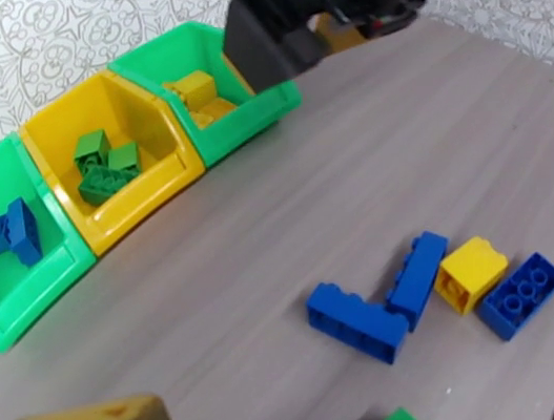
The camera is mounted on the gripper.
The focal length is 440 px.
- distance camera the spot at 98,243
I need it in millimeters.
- approximately 324 millimeters
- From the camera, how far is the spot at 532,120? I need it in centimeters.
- approximately 40.8 centimeters
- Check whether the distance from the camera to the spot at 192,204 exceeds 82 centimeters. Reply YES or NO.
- NO
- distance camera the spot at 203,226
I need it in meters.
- approximately 0.369 meters
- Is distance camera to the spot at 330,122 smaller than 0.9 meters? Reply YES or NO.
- YES
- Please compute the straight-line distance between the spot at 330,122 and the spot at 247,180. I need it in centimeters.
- approximately 10.9 centimeters
